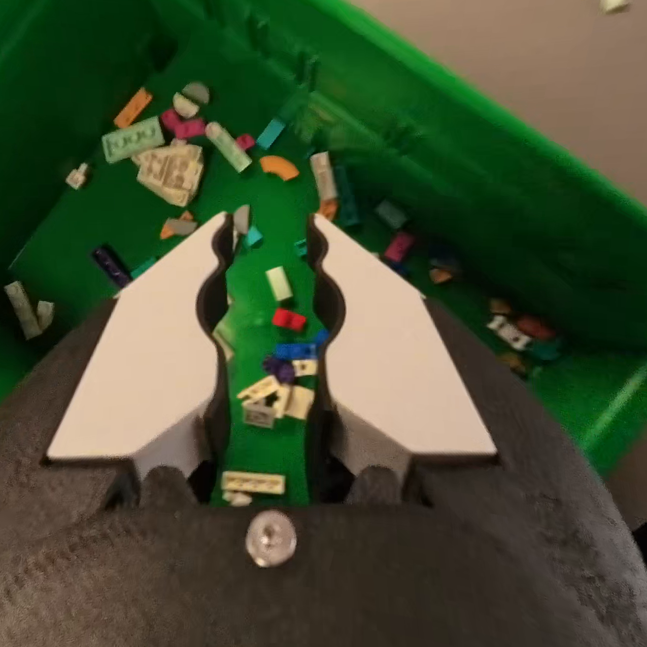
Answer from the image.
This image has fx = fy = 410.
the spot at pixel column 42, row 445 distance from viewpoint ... 6.3 centimeters
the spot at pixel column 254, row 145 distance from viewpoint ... 20.6 centimeters
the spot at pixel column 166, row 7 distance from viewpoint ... 16.0 centimeters
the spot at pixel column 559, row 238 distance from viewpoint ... 15.5 centimeters
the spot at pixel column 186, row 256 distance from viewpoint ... 10.3 centimeters
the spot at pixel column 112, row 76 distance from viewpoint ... 17.4 centimeters
